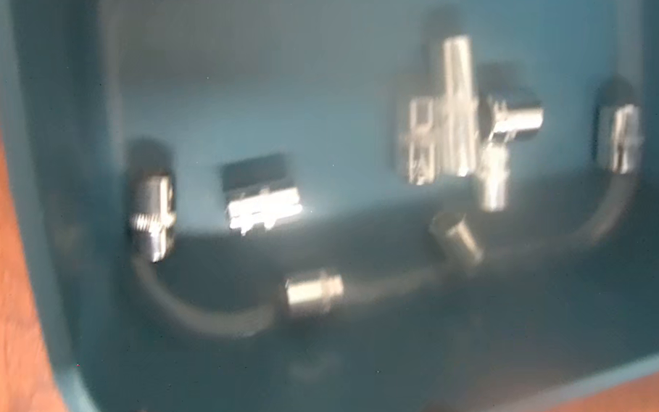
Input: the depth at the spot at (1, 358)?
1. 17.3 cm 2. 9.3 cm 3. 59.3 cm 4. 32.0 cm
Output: 1.
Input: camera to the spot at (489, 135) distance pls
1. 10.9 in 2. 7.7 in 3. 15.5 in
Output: 2.
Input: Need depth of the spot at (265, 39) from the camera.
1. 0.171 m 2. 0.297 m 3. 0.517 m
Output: 1.
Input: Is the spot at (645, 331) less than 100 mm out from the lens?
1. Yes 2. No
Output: 2.
